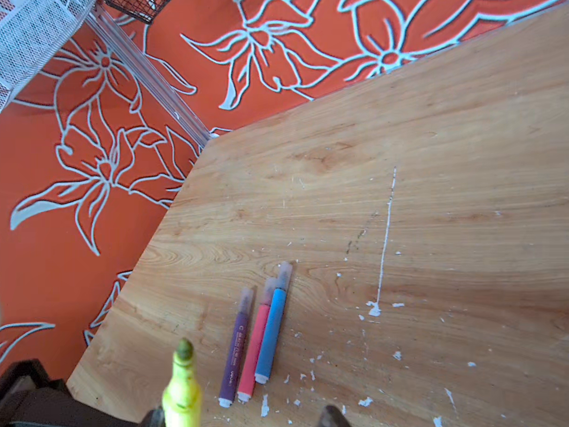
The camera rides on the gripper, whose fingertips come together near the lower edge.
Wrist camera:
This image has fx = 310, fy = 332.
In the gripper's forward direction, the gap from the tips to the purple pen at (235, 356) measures 8.1 inches.
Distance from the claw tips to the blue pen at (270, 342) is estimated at 9.9 inches.
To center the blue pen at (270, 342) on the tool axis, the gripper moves 1.3 inches right and 6.1 inches down.
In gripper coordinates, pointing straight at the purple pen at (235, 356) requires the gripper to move down.
